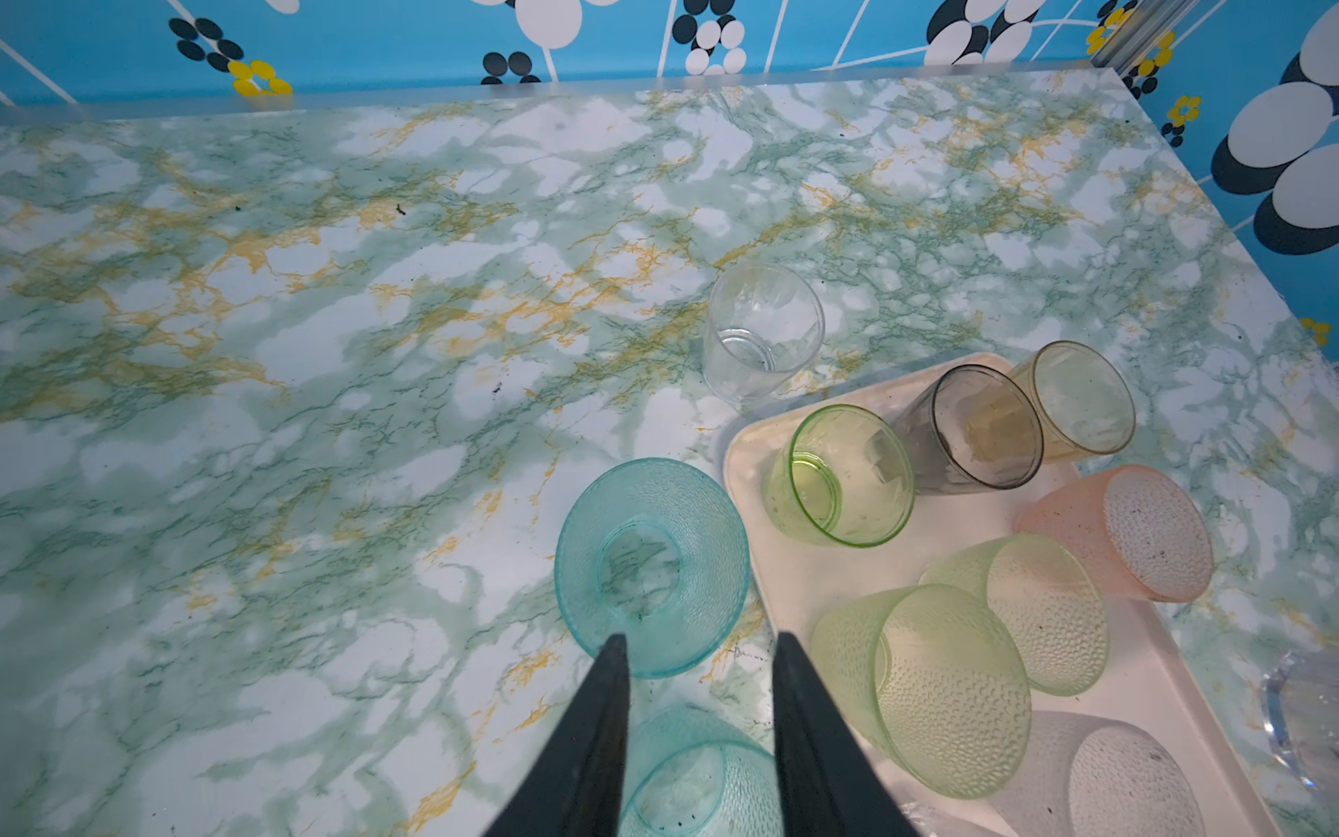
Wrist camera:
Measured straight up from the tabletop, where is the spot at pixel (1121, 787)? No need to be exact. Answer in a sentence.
Measured up from the tabletop, the spot at pixel (1121, 787) is at 79 mm.
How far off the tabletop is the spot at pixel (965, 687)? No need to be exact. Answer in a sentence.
Measured up from the tabletop, the spot at pixel (965, 687) is at 101 mm.
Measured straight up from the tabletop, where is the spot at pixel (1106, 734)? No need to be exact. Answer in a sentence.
The spot at pixel (1106, 734) is 81 mm above the tabletop.
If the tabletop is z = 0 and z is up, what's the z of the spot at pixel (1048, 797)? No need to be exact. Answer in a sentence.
Measured up from the tabletop, the spot at pixel (1048, 797) is at 71 mm.
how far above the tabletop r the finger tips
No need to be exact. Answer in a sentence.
The fingertips are 210 mm off the tabletop.
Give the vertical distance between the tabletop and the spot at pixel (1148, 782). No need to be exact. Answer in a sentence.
Measured up from the tabletop, the spot at pixel (1148, 782) is at 79 mm.
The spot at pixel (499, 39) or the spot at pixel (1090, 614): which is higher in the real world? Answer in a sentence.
The one that's higher is the spot at pixel (1090, 614).
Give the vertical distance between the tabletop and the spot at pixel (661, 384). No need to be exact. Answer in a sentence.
Measured up from the tabletop, the spot at pixel (661, 384) is at 0 mm.
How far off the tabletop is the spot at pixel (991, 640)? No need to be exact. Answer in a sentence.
Relative to the tabletop, the height of the spot at pixel (991, 640) is 101 mm.
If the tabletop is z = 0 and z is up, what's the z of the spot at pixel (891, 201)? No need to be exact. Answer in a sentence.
Relative to the tabletop, the height of the spot at pixel (891, 201) is 0 mm.
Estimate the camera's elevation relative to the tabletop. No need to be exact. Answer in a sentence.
The camera is 315 mm above the tabletop.
